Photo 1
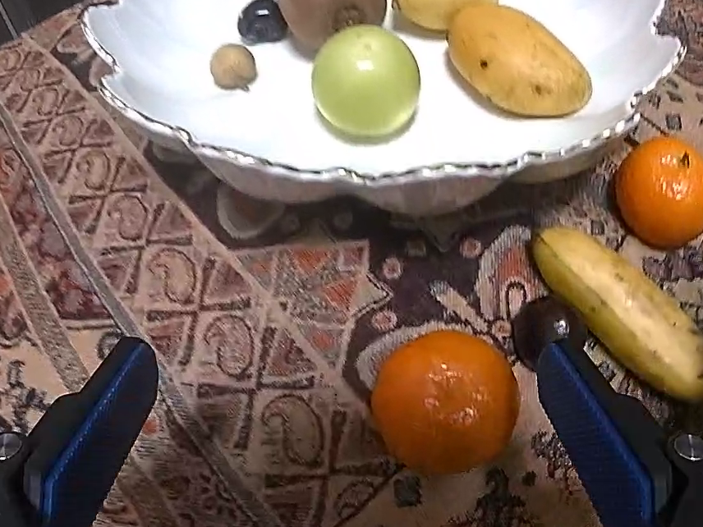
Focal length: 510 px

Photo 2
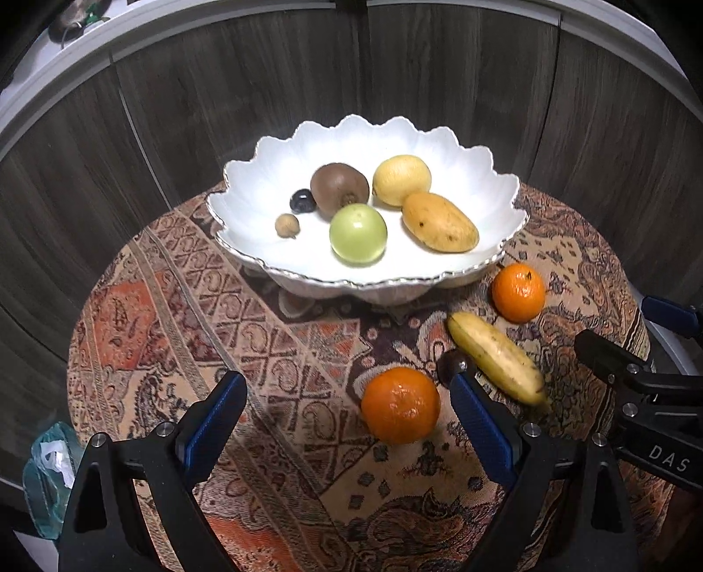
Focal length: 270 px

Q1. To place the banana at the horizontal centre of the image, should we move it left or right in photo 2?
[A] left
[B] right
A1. A

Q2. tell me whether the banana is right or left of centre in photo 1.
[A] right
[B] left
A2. A

